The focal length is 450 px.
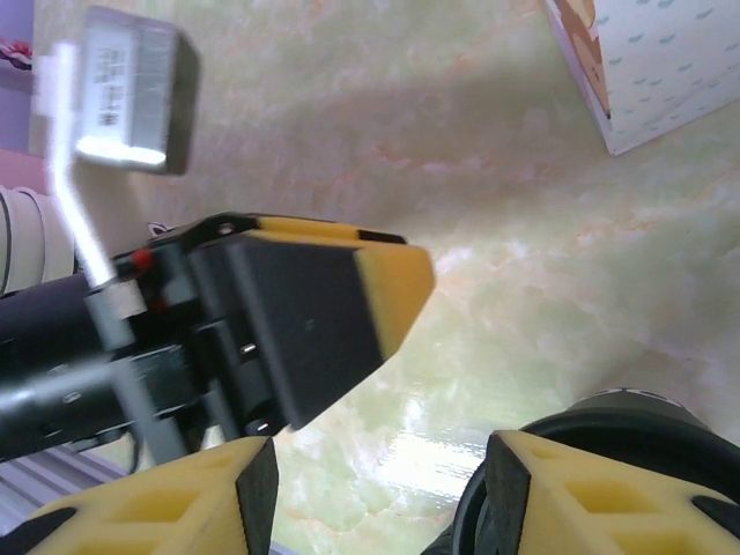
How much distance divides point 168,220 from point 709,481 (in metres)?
0.40

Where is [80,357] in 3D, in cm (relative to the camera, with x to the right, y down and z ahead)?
(-8.8, 2.4, 13.4)

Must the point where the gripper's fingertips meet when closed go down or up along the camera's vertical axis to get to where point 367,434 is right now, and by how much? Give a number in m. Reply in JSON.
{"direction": "down", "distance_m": 0.060}

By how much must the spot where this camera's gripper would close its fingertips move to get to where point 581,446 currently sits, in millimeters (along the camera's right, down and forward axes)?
(53, 8, 24)

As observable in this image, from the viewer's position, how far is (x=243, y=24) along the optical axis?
34.5 centimetres

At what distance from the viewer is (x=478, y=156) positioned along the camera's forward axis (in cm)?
24.6

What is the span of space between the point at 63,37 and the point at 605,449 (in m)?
0.64

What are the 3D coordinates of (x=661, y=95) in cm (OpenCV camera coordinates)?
(9.7, -6.1, 14.9)

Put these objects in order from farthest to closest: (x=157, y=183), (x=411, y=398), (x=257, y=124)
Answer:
(x=157, y=183)
(x=257, y=124)
(x=411, y=398)

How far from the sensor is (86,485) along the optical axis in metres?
0.46

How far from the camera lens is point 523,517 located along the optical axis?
2.87 inches

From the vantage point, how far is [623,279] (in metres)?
0.21

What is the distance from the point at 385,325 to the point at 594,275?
129 mm

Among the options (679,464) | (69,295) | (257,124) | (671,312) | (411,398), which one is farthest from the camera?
(257,124)

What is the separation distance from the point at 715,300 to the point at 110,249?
0.760ft

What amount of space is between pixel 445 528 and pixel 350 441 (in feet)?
0.25

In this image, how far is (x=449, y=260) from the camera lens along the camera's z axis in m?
0.25

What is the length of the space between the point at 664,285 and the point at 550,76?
0.379 feet

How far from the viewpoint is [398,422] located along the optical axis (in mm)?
268

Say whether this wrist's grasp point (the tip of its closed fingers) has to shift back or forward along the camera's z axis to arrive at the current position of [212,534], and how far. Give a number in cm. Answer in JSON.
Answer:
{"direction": "back", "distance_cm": 3.2}

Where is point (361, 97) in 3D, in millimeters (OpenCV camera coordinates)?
(-8, -115, 286)

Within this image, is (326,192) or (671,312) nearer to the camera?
(671,312)

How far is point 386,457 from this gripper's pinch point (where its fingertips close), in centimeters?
19.3

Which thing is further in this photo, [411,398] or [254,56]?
[254,56]

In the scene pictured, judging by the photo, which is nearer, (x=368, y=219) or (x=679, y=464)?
(x=679, y=464)

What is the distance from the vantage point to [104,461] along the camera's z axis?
44.0 cm

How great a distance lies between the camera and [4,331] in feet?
0.44
